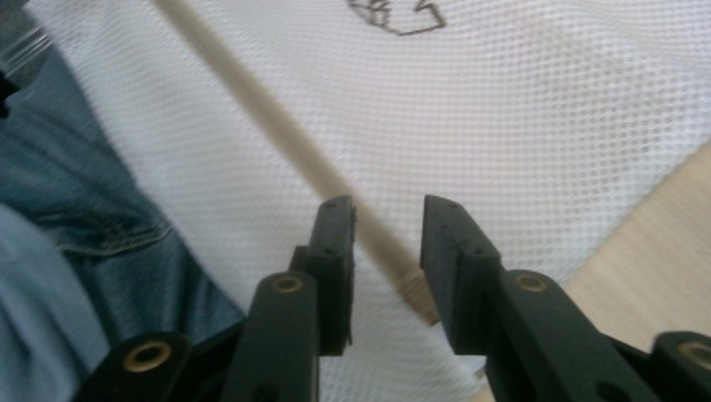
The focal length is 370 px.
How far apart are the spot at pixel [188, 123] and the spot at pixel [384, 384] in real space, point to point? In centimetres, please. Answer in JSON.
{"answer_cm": 15.0}

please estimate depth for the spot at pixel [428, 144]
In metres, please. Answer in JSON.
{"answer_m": 0.167}

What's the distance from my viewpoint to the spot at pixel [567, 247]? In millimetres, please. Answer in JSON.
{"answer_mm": 139}

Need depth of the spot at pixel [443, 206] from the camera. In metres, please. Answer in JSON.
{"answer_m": 0.094}

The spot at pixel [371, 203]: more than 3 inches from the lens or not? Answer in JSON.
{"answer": true}

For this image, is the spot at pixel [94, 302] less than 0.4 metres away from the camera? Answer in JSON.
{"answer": true}

